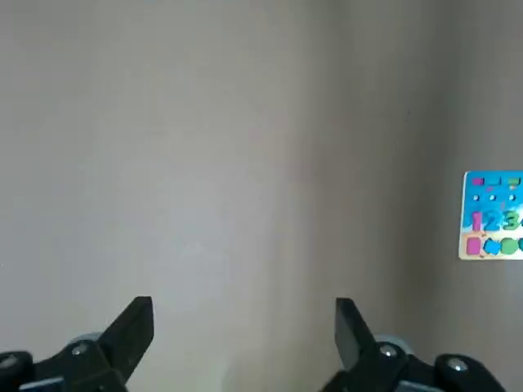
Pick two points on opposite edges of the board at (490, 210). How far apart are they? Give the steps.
Physical size ≈ 17.8 cm
Opposite edges: (490, 171), (490, 259)
Size in the image = 259 - 171 = 88 px
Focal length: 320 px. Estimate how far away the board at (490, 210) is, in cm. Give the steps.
Depth = focal length × physical size / size in the image = 320 × 17.8 / 88 = 64.7 cm
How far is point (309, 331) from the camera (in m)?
0.659
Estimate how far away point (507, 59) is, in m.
0.590
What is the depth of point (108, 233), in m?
0.635
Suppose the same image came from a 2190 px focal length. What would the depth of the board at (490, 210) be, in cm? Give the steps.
Depth = focal length × physical size / size in the image = 2190 × 17.8 / 88 = 443.0 cm
